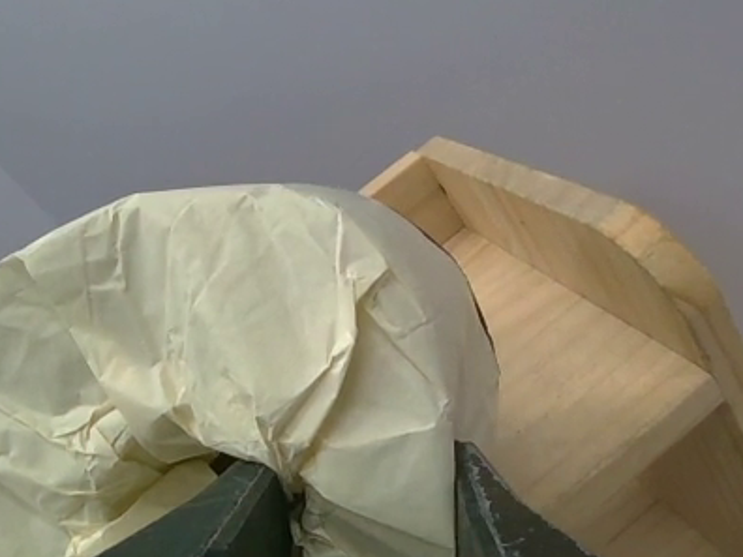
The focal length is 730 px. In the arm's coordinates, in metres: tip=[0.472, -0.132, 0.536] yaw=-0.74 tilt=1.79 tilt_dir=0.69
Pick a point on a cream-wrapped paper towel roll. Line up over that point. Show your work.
Cream-wrapped paper towel roll: at (203, 364)
Where the gripper would land: (371, 452)
Offset right in the image ≈ -0.007 m
Offset up in the image ≈ -0.012 m, after correcting for the viewing angle (in raw pixels, the point is above the landing spot)
Image right, in the arm's axes = (cos(yaw), sin(yaw)) = (cos(-0.74), sin(-0.74)) = (0.738, -0.674)
Image up, in the arm's axes = (-sin(yaw), cos(yaw)) = (0.674, 0.738)
Move = offset right · image right + offset up · image up = -0.007 · (0.738, -0.674) + (-0.012) · (0.674, 0.738) = (-0.013, -0.004) m
Goal = tip + move = (0.472, -0.132) + (-0.013, -0.004) = (0.459, -0.136) m
Distance to move = √((-0.013)² + (-0.004)²) = 0.014 m
Lined up to begin with (within 0.02 m)? 0.014 < 0.02, so yes
